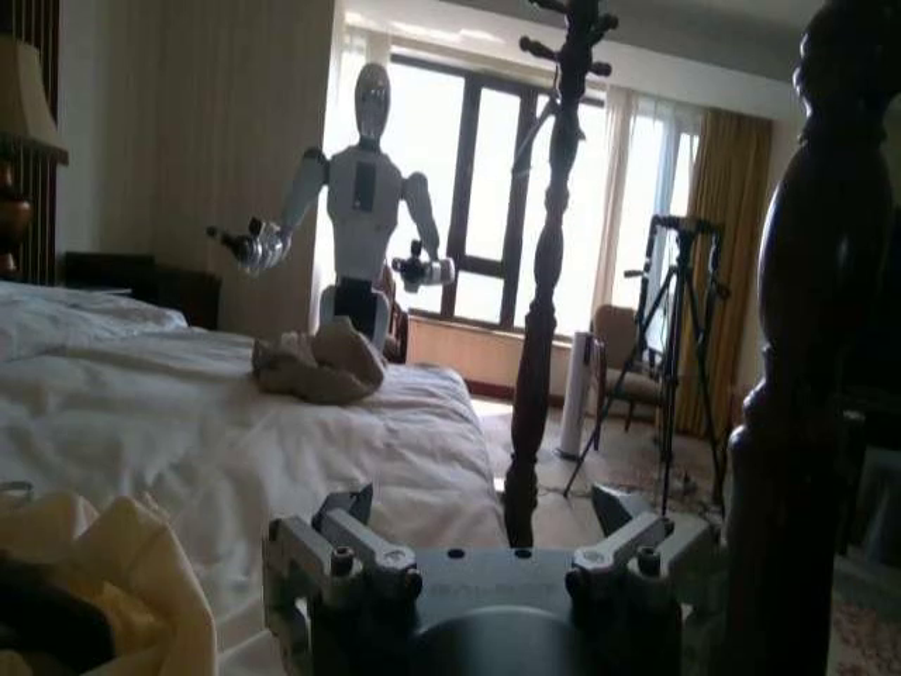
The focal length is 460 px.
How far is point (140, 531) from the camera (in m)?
0.41
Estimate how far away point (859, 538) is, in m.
2.67
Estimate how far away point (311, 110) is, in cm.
330.8
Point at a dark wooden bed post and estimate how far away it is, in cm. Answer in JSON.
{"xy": [831, 214], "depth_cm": 33.1}
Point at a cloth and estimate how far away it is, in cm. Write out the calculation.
Location: (296, 369)
Opposite edges: (259, 384), (376, 350)
Apparent size = sqrt((376 - 259)**2 + (384 - 350)**2) = 122 px
Actual size ~ 30.1 cm
Depth = focal length * actual size / apparent size = 460 * 30.1 / 122 = 113.5 cm
